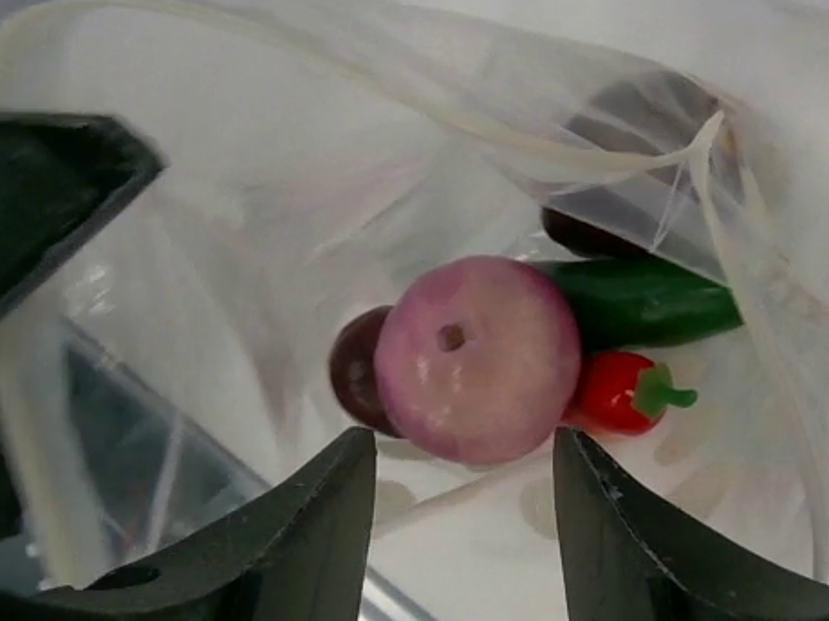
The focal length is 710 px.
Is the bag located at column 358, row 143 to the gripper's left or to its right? Left
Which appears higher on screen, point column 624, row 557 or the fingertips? The fingertips
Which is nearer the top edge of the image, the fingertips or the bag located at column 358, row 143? The bag located at column 358, row 143
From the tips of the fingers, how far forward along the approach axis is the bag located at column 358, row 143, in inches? About 10.6 inches
